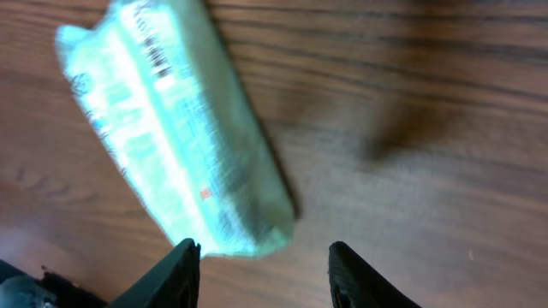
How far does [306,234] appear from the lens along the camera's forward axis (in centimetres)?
14.2

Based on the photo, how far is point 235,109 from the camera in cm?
11.1

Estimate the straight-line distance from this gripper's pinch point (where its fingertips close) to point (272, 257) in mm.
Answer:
72

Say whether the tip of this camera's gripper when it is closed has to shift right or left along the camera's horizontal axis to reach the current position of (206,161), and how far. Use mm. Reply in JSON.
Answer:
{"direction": "left", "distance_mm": 25}

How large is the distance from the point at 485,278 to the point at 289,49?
122 millimetres

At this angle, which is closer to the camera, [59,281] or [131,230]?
[131,230]

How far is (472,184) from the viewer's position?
9.7 centimetres

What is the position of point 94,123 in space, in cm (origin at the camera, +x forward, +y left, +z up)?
(16.6, 10.7, 1.8)

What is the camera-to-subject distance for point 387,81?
0.299 ft

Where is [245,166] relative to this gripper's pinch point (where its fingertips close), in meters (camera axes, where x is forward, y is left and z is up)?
(0.020, 0.011, 0.029)

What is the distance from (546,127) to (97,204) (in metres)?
0.263

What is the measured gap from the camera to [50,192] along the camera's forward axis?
242 millimetres

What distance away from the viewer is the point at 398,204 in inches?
4.42

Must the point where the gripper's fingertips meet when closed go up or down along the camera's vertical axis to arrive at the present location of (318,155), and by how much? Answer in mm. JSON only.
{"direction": "up", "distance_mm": 34}

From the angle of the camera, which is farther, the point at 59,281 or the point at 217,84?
the point at 59,281

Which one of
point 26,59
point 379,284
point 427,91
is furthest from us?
point 26,59

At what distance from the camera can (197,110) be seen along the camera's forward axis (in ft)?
0.336

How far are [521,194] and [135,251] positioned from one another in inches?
9.99

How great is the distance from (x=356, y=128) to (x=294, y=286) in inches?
4.43

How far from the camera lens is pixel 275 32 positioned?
97 mm

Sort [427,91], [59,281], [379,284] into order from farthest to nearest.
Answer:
[59,281] → [427,91] → [379,284]

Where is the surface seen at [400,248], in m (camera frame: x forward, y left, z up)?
(0.123, -0.057, -0.043)

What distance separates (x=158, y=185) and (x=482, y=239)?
0.133m

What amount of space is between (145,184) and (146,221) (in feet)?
0.299

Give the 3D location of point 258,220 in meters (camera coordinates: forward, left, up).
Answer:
(0.121, 0.006, -0.029)

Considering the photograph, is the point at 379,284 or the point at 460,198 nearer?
the point at 379,284

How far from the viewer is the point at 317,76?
99 millimetres
